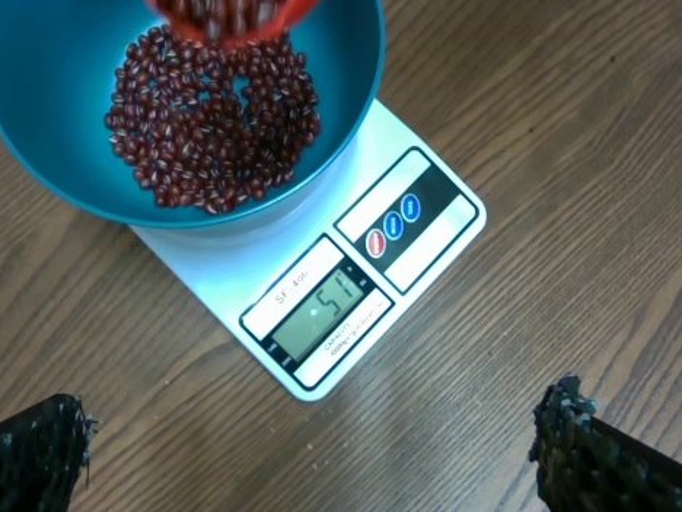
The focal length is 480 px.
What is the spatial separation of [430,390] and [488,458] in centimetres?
4.9

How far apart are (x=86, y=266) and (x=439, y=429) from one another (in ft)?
0.738

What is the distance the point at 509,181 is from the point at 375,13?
14.3 centimetres

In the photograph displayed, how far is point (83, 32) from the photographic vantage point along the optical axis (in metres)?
0.235

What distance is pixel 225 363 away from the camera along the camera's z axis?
0.267 metres

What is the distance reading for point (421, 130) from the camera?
0.987 feet

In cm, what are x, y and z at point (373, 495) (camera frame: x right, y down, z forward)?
(1.8, 13.1, 26.0)

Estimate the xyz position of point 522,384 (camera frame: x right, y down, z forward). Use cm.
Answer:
(10.4, 7.4, 27.6)

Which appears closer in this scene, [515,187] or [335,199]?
[335,199]

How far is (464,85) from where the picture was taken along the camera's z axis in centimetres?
30.8

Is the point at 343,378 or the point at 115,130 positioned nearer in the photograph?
the point at 115,130

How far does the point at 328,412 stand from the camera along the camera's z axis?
266 mm

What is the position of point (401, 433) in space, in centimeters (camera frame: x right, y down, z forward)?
(3.4, 10.0, 26.7)

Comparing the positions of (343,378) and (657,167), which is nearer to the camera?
(343,378)

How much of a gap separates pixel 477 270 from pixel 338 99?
0.129m

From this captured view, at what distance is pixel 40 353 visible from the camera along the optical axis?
0.261m

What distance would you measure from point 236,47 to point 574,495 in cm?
24.8

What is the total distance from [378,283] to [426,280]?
0.090 ft

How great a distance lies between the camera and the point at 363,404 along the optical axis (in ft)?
0.880

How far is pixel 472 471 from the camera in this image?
26.6 centimetres

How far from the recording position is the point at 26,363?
260 millimetres
